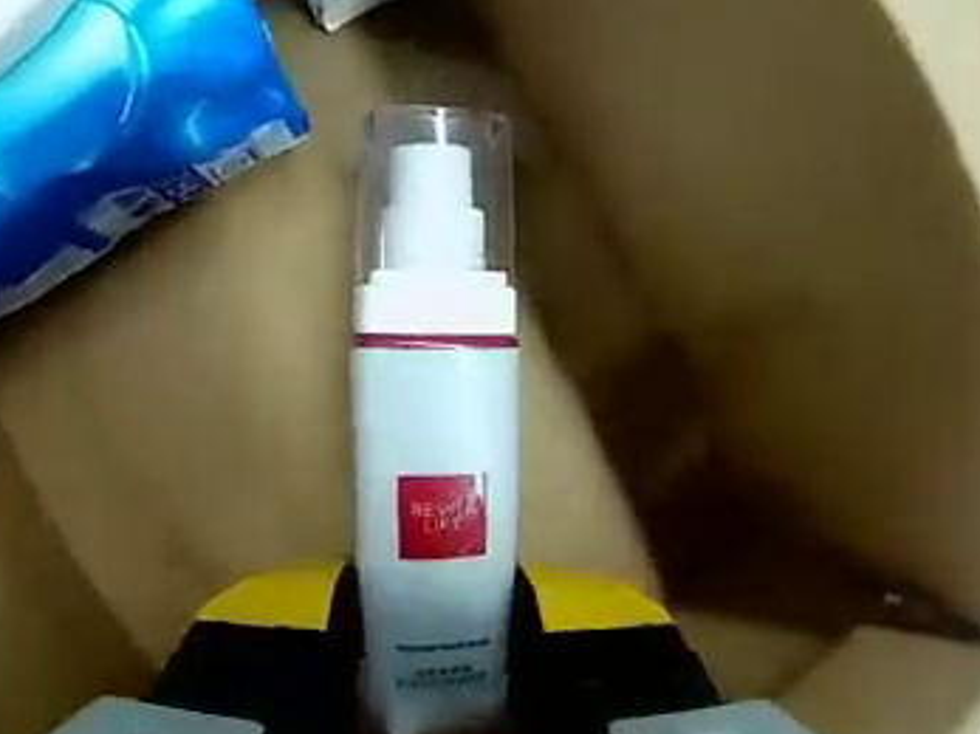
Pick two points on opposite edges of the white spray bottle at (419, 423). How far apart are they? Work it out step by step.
Actual size ≈ 2.9 cm
Endpoints: (351, 423), (518, 423)
Size in the image = 518 - 351 = 167 px
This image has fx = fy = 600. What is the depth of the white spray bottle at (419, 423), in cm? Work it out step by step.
Distance = focal length × actual size / size in the image = 600 × 2.9 / 167 = 10.4 cm
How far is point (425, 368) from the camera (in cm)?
9.8
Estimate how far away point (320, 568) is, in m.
0.100
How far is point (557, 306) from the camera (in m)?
0.125
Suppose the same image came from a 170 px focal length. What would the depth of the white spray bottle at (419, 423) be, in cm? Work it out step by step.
Distance = focal length × actual size / size in the image = 170 × 2.9 / 167 = 3.0 cm
